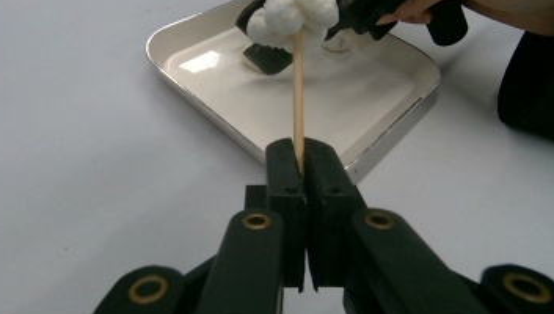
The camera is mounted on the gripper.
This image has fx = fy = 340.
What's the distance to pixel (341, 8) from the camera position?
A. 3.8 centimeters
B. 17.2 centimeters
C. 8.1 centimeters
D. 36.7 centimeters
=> B.
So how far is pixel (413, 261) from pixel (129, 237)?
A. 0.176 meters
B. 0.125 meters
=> B.
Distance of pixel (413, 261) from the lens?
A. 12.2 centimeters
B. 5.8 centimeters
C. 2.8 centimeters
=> B.
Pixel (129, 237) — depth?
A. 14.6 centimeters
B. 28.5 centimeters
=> A.
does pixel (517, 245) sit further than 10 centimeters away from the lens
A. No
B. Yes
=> B.
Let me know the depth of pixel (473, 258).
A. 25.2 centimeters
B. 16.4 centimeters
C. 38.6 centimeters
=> B.
